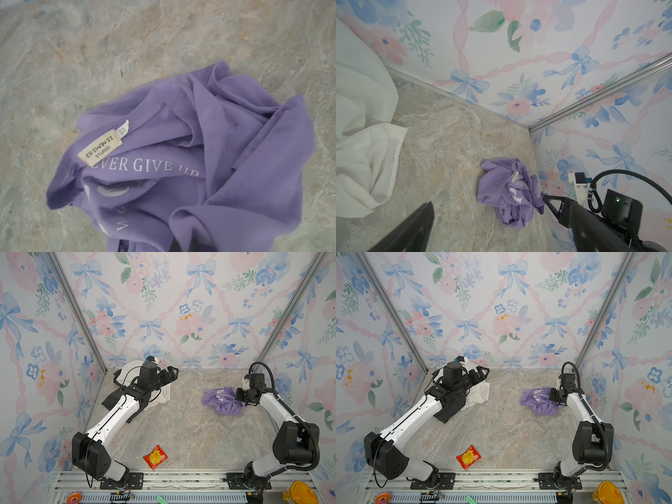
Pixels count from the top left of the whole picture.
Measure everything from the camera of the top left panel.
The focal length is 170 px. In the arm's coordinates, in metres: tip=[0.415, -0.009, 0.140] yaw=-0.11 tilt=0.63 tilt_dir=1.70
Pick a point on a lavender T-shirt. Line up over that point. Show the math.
Lavender T-shirt: pixel (218, 156)
Spot straight below the gripper: (182, 245)
Offset right in the picture ≈ 0.022 m
Offset up in the picture ≈ 0.049 m
Picture right, in the arm's axes = (cos(yaw), sin(yaw)) = (cos(-0.11), sin(-0.11)) = (0.994, -0.110)
Picture up, in the arm's axes = (-sin(yaw), cos(yaw)) = (0.110, 0.994)
Move = offset right × picture right + offset up × picture up = 0.022 × (0.994, -0.110) + 0.049 × (0.110, 0.994) = (0.027, 0.046) m
Goal = tip + move = (0.415, -0.009) + (0.027, 0.046) = (0.442, 0.037) m
Distance to move = √(0.027² + 0.046²) = 0.053 m
Lined up to begin with (within 0.02 m)? 0.053 ≥ 0.02, so no
